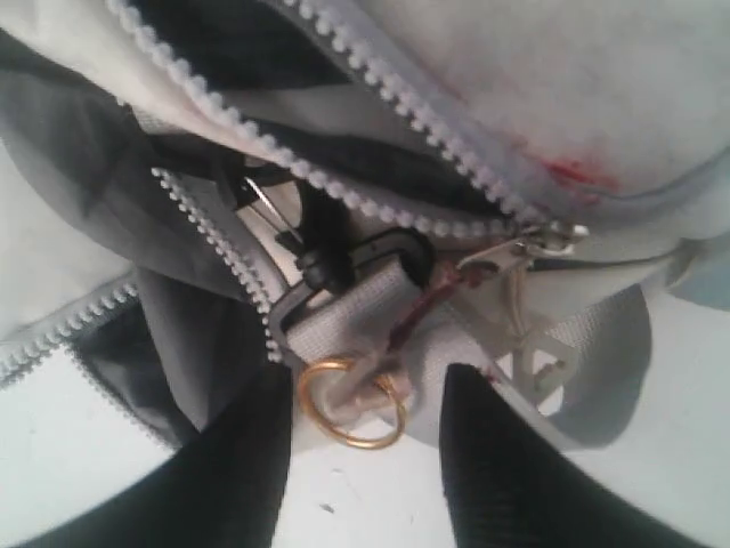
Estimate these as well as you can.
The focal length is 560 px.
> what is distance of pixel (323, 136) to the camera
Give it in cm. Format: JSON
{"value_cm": 11}
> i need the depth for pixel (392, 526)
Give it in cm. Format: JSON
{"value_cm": 22}
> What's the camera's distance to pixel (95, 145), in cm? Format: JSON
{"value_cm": 14}
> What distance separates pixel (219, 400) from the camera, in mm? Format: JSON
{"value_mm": 158}
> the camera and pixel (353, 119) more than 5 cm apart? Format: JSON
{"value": true}
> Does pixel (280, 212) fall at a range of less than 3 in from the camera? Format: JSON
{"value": false}
